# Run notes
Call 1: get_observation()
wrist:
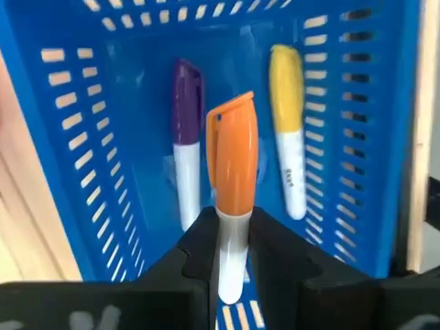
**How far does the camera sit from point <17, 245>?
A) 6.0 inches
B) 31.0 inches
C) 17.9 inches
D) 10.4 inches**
A)

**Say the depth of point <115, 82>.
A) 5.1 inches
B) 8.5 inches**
A)

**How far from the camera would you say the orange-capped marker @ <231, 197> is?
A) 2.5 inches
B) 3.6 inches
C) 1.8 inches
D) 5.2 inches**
B)

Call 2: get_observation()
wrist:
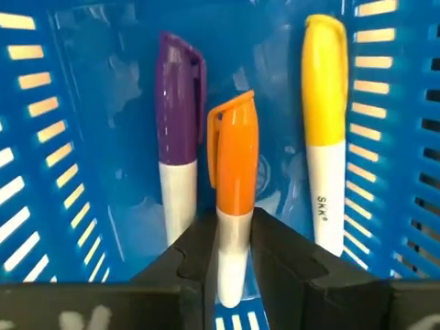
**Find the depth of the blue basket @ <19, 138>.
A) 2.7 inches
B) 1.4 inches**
A)

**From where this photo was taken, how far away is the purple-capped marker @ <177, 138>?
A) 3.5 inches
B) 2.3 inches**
A)

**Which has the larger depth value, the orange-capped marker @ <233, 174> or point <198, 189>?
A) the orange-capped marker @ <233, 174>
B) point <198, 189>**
B)

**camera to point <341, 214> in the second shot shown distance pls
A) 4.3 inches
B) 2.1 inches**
A)

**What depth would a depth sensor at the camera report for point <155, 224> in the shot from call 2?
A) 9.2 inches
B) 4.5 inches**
B)

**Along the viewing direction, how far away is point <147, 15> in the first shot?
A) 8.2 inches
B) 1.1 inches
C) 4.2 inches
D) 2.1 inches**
C)

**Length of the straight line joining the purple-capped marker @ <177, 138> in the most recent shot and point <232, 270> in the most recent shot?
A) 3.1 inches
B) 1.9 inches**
B)

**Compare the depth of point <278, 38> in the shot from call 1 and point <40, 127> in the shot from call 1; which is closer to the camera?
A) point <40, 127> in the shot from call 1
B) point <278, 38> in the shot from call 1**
A)

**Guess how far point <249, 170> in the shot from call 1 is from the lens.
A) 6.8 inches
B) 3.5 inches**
B)

